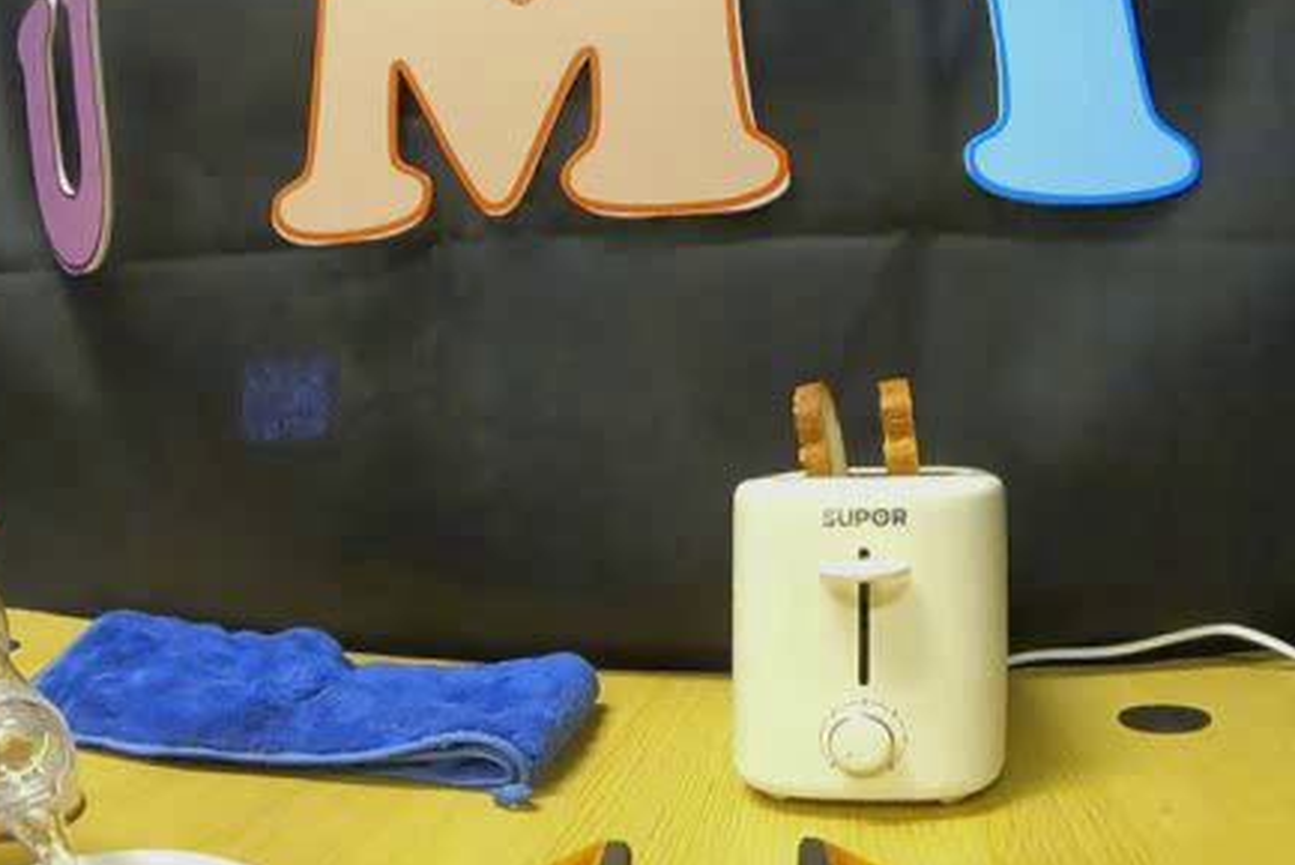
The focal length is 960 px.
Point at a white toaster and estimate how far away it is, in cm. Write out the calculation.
Pixel: (862, 546)
Opposite edges: (734, 634), (1006, 634)
Size in the image = 1006 - 734 = 272 px
Physical size ≈ 12.5 cm
Depth = focal length · physical size / size in the image = 960 · 12.5 / 272 = 44.1 cm
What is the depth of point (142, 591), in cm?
72.6
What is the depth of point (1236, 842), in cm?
32.8
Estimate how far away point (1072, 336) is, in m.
0.611
